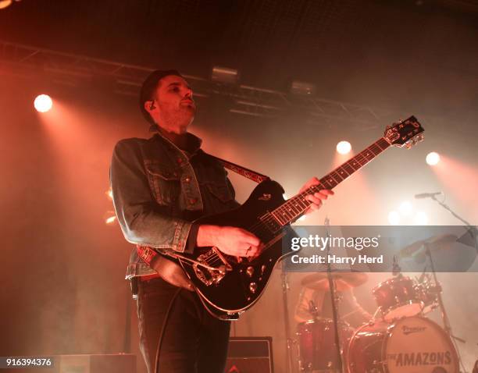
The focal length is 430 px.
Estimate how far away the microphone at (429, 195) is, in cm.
602.7
